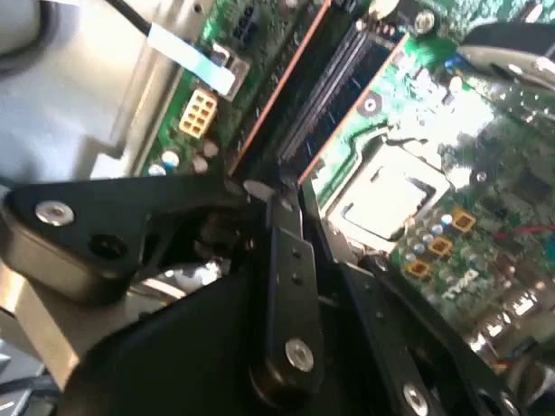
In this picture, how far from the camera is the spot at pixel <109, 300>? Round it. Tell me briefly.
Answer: It's about 7 cm away.
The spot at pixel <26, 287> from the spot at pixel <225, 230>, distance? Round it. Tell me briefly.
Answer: Approximately 5 cm.
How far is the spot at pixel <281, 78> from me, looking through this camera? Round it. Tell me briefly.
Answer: 14 cm or so.
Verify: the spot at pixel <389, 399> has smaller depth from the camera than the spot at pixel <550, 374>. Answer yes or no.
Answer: yes
